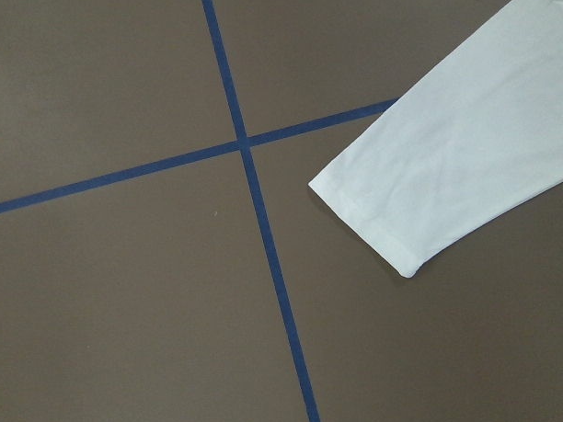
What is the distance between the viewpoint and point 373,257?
0.40m

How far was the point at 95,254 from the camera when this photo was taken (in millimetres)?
415

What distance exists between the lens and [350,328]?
0.40 m

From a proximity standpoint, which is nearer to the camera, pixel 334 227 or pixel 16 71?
pixel 334 227

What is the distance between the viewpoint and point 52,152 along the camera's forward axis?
42.6 centimetres

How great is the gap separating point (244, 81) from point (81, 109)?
16.5 centimetres

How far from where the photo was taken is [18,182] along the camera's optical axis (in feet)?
1.40

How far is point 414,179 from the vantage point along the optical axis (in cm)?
40.2

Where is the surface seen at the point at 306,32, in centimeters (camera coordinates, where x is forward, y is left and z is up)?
(42.3, -2.5, 17.6)

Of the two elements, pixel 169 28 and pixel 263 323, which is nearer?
pixel 263 323

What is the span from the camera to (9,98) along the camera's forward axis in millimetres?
434

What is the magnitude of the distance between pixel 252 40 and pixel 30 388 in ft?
1.31

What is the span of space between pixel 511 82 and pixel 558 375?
10.79 inches

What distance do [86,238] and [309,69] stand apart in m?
0.27

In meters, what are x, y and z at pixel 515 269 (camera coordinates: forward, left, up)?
(0.391, -0.215, -0.054)

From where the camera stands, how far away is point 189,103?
42.3cm

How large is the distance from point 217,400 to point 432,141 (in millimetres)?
316

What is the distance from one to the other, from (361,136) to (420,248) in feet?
0.39

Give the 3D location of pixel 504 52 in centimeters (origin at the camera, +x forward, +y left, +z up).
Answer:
(40.9, -21.4, 15.2)

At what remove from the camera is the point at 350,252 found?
1.317 feet

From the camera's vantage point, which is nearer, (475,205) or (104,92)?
(475,205)
